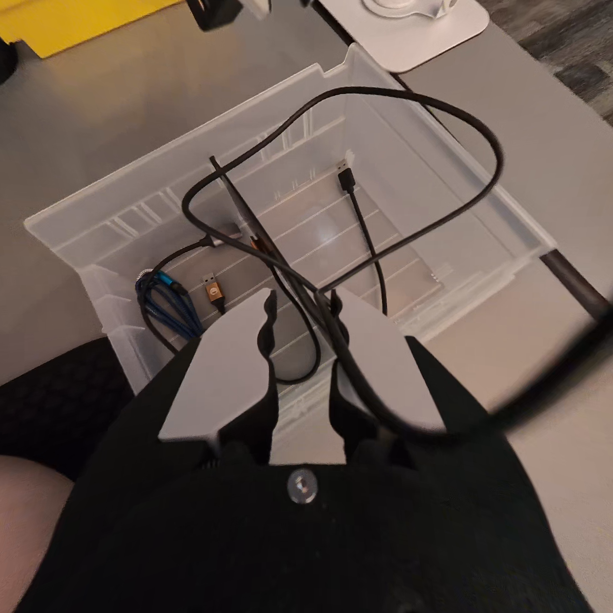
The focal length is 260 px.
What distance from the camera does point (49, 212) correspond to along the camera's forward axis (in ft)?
0.581

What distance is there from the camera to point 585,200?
0.276 metres

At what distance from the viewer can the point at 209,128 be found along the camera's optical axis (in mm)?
189

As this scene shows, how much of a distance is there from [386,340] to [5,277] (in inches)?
15.90

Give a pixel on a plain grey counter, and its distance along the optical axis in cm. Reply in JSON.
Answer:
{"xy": [99, 109], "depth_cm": 32.9}

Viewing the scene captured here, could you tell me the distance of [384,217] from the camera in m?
0.279

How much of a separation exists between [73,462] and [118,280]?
0.159m

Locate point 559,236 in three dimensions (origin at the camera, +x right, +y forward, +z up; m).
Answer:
(0.264, 0.268, 0.073)

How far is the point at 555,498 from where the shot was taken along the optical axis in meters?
0.214

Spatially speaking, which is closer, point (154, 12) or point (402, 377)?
point (402, 377)

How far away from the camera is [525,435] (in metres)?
0.226

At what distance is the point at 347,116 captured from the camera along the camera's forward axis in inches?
9.64

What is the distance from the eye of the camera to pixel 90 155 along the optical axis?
12.31 inches

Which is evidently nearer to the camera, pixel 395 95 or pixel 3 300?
pixel 395 95

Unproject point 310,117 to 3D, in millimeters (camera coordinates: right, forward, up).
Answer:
(3, 227, 167)

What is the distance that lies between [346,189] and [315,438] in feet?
0.838

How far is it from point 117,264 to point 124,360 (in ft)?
0.306

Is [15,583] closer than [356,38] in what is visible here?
Yes
